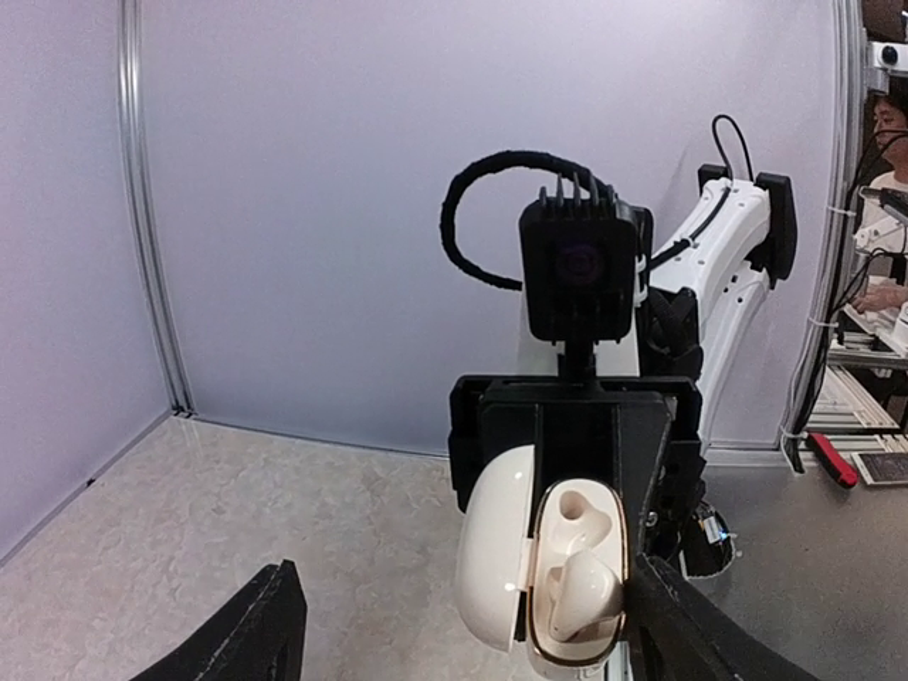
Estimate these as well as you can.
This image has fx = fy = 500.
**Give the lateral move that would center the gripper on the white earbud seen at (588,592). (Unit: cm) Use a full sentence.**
The off-center distance of the white earbud seen at (588,592) from the gripper centerline is 2.7 centimeters to the right.

